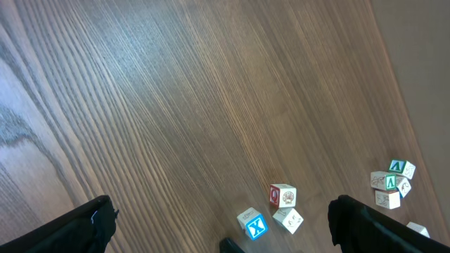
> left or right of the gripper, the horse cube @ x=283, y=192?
Right.
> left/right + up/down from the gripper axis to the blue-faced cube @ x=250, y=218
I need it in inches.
Right by 1.5 in, down by 7.8 in.
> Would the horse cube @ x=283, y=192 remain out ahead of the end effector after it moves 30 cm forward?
No.
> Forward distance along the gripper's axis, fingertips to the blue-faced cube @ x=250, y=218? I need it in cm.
17.1 cm.
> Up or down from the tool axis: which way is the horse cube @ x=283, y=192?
Down.
